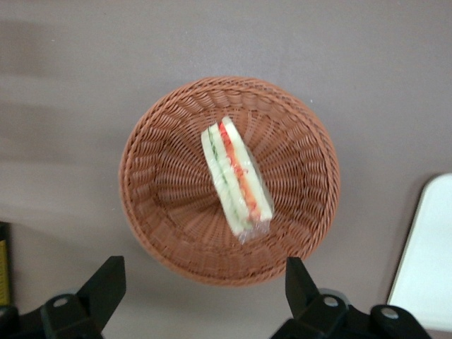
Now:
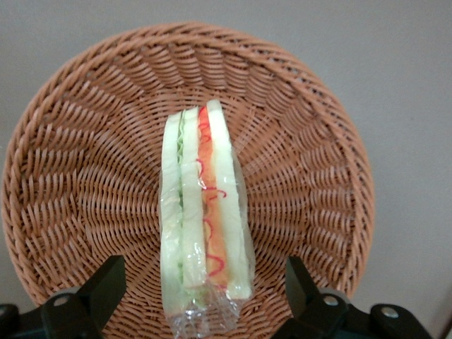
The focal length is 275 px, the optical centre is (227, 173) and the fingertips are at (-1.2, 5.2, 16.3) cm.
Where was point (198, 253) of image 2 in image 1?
[242, 203]
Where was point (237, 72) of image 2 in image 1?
[234, 96]
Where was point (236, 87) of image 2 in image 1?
[236, 103]
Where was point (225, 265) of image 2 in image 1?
[256, 204]
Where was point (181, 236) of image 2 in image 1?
[231, 198]
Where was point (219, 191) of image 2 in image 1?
[244, 170]
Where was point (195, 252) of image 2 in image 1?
[240, 203]
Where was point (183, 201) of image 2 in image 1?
[226, 180]
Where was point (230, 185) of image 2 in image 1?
[248, 165]
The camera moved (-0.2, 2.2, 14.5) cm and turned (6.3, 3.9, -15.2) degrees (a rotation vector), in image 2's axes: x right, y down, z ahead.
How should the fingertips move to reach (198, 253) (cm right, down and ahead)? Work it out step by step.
Same point in image 1: (242, 203)
Lens distortion: small
With the camera's turn undone = (242, 203) rotated by (-6.3, -3.9, 15.2) degrees = (211, 234)
Shift in y = 234 - 253 = -19 px
Pixels from centre = 234 - 173 = 61 px
Depth = (focal length × move down - pixels from centre × move ahead) / shift = (275 × 2.2 - 61 × 14.5) / (-19) = (605 - 884.5) / (-19) = -279.5 / (-19) = 14.7 cm
Right of the camera = (x - centre x) × depth / focal length = (198 - 227) × 14.7 / 275 = -1.6 cm
Down from the camera = (y - centre y) × depth / focal length = (253 - 173) × 14.7 / 275 = 4.3 cm
Offset = (right, down, depth) - fingertips = (-1.6, 4.3, 14.7) - (-1.2, 5.2, 16.3) = (-0.4, -0.9, -1.6) cm
If I closed now, would that point be between the fingertips? maybe
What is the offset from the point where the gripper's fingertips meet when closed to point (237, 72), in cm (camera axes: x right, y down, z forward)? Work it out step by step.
Same point in image 1: (234, 96)
Lens distortion: small
With the camera's turn undone = (234, 96) rotated by (-6.3, -3.9, 15.2) degrees = (231, 129)
Shift in y = 129 - 72 = 57 px
Pixels from centre = 129 - 173 = -44 px
Depth = (focal length × move down - pixels from centre × move ahead) / shift = (275 × 2.2 - (-44) × 14.5) / 57 = (605 - (-638)) / 57 = 1243 / 57 = 21.8 cm
Right of the camera = (x - centre x) × depth / focal length = (237 - 227) × 21.8 / 275 = 0.8 cm
Down from the camera = (y - centre y) × depth / focal length = (72 - 173) × 21.8 / 275 = -8.0 cm
Offset = (right, down, depth) - fingertips = (0.8, -8.0, 21.8) - (-1.2, 5.2, 16.3) = (2.0, -13.2, 5.5) cm
If I closed now, would that point be between the fingertips? no
